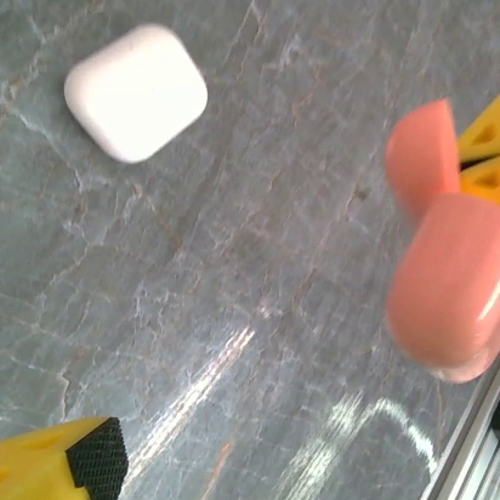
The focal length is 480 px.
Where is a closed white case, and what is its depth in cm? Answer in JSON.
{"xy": [136, 91], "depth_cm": 20.1}
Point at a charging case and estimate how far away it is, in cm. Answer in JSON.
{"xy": [461, 288], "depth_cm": 8.2}
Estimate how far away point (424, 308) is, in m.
0.08
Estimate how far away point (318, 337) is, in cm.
30.2
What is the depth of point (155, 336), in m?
0.23
